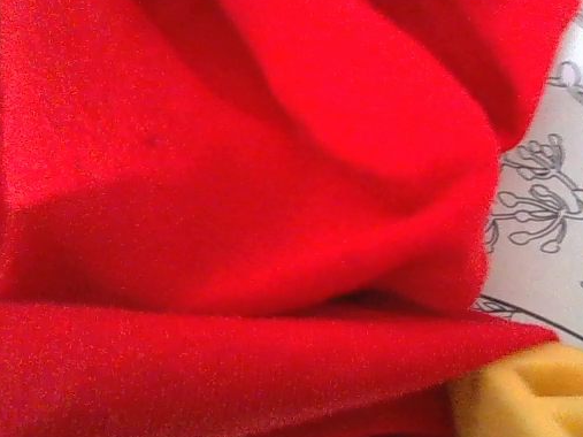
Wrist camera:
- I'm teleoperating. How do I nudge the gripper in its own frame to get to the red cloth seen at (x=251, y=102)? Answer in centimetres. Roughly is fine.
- 2cm to the left, 5cm up and 0cm forward from the fingertips.
